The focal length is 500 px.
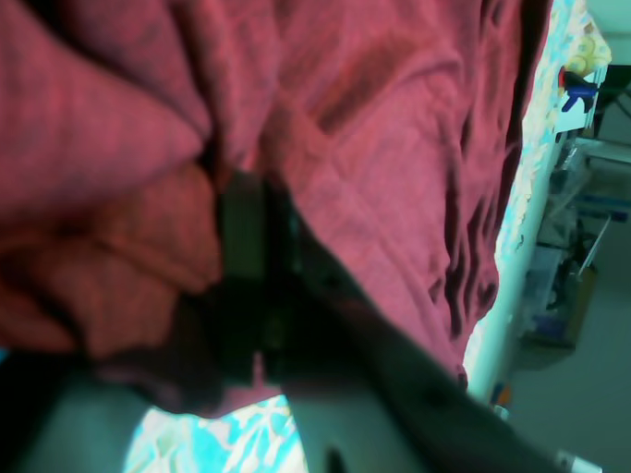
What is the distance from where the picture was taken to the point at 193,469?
14.9 centimetres

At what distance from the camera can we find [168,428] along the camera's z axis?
13.3 centimetres

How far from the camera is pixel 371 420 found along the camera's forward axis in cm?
6.9

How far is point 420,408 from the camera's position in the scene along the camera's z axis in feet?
0.212

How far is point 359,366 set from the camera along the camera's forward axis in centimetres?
7.1

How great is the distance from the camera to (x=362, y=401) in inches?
2.80
